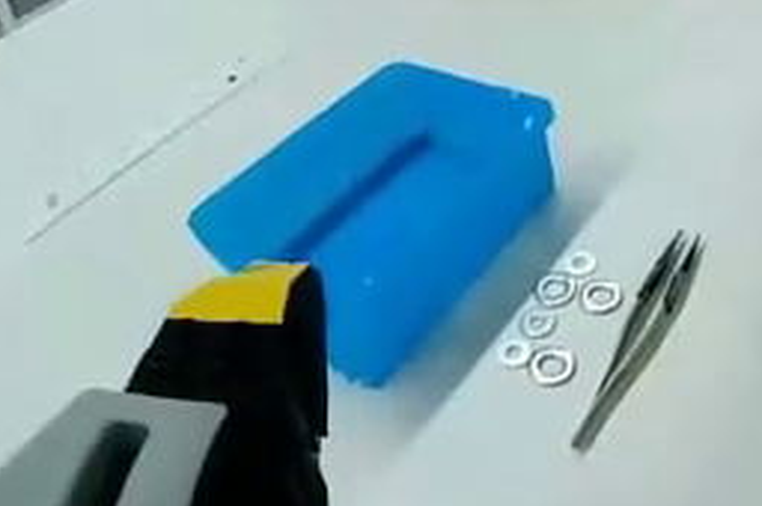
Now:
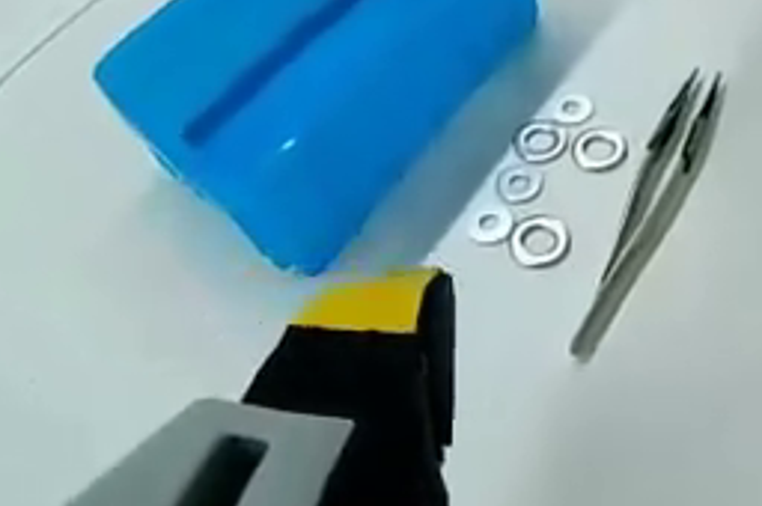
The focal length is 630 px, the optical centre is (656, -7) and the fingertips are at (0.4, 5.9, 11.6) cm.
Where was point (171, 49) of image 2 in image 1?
[253, 204]
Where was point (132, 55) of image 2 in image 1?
[221, 208]
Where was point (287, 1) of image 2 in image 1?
[347, 165]
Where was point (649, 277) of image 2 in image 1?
[637, 391]
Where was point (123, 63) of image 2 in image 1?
[213, 215]
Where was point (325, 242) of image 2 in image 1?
[384, 362]
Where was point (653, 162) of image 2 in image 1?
[641, 307]
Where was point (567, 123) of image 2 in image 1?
[575, 275]
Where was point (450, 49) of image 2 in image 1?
[483, 212]
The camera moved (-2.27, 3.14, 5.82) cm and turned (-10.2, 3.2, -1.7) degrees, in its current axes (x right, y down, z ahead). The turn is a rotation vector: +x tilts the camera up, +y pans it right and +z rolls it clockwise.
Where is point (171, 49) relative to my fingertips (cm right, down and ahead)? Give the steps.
In image 1: (253, 204)
Lens distortion: too large to triangulate
Depth ≈ 20.0 cm
Right of the camera ≈ -19.8 cm
Down from the camera ≈ 2.3 cm
Offset = (right, down, depth) - fingertips = (-19.8, 2.3, 20.0) - (0.4, 5.9, 11.6) = (-20.2, -3.6, 8.4) cm
Is that point where the fingertips would close? no
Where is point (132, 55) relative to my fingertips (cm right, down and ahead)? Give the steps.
In image 1: (221, 208)
Lens distortion: too large to triangulate
Depth ≈ 18.3 cm
Right of the camera ≈ -20.6 cm
Down from the camera ≈ 2.4 cm
Offset = (right, down, depth) - fingertips = (-20.6, 2.4, 18.3) - (0.4, 5.9, 11.6) = (-21.0, -3.5, 6.7) cm
Is that point where the fingertips would close? no
